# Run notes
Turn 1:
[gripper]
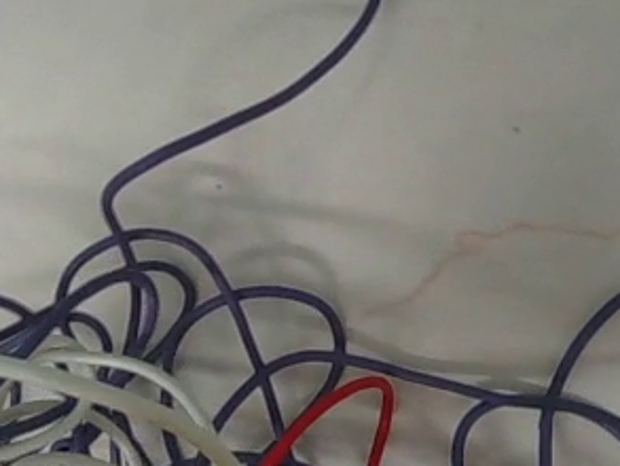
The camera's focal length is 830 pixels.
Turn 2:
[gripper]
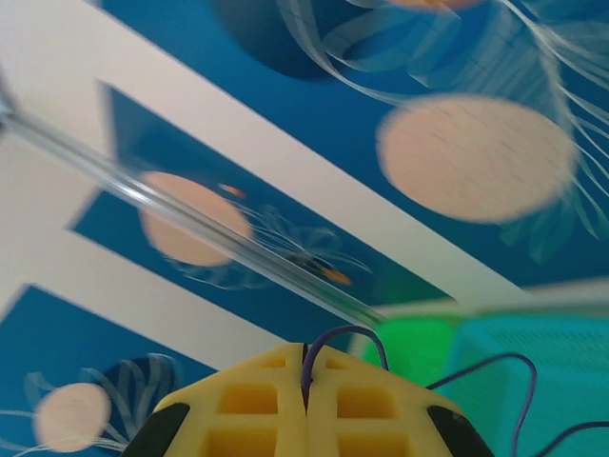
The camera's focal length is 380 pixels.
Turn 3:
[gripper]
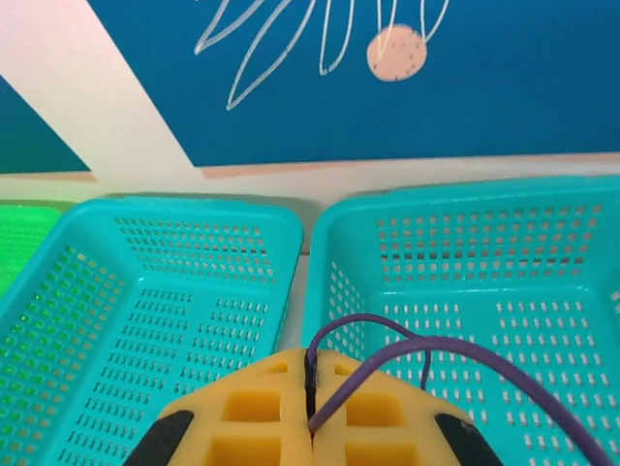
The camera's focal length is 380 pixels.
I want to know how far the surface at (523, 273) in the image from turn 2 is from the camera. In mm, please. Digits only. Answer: 473
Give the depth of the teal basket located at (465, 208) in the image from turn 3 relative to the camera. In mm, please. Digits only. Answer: 291
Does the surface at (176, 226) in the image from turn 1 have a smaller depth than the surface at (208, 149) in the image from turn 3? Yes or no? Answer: yes
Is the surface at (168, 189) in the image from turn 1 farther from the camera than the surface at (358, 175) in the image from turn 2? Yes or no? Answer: no
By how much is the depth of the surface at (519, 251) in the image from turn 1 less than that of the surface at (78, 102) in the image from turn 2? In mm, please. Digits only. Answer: 418
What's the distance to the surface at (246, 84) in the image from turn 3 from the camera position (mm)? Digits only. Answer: 270
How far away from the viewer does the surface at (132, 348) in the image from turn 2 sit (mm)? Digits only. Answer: 666
